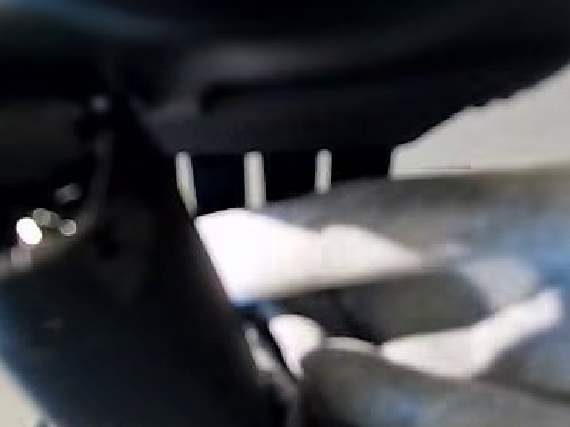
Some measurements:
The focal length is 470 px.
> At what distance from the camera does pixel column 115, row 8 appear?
Around 51 millimetres.
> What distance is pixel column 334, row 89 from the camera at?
Approximately 65 millimetres.
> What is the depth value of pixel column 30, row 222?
The camera is 51 millimetres from pixel column 30, row 222.
